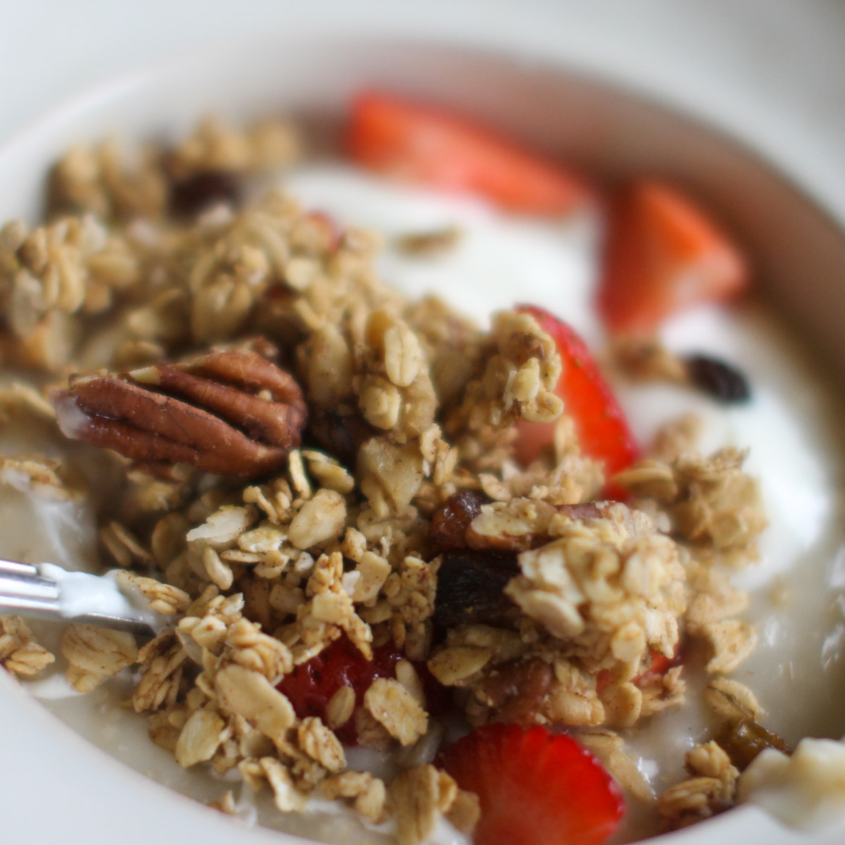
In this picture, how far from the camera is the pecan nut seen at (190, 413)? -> ~0.121 meters
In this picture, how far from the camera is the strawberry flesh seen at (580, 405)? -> ~0.137 meters
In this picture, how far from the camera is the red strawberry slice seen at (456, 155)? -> ~0.174 meters
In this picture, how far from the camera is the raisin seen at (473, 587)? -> ~0.118 meters
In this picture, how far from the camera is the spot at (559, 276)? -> ~0.170 meters
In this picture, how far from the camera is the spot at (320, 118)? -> ~0.180 meters
